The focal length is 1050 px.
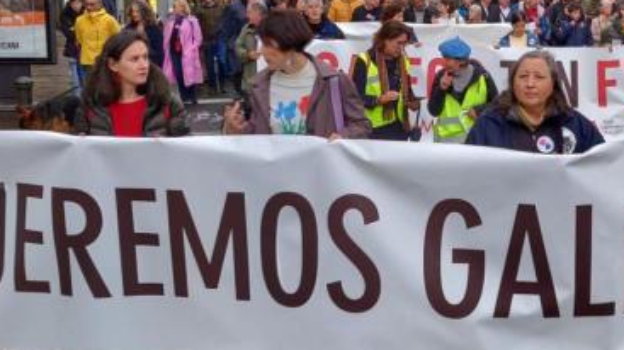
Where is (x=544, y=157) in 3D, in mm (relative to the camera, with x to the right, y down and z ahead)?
(864, -66, 3850)

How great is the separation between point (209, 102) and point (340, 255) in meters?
10.7

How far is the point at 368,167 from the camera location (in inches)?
157

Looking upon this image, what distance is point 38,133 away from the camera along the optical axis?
169 inches

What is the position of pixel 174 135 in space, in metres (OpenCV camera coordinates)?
(-0.62, -0.18, 4.81)

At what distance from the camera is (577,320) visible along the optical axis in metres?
3.95

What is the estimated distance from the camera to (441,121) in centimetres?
640

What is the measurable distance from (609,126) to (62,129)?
5.99 meters

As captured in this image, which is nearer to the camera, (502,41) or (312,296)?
(312,296)

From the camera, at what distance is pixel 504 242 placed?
12.9ft

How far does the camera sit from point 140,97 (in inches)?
190

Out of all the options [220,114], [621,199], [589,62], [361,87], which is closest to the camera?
[621,199]

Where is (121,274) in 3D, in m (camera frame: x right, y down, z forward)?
(-0.76, 0.40, 4.26)

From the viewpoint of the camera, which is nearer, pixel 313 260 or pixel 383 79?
pixel 313 260

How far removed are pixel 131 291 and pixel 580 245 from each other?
5.84ft

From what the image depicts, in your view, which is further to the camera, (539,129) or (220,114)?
(220,114)

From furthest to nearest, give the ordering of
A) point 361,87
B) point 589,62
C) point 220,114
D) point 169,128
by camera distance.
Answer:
point 220,114, point 589,62, point 361,87, point 169,128

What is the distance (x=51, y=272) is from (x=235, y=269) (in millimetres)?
772

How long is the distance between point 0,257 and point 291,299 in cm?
122

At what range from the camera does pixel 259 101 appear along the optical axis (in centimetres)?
487

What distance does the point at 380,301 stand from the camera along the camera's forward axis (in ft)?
13.3

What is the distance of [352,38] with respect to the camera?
10.6 meters

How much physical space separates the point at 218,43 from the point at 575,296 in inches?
474
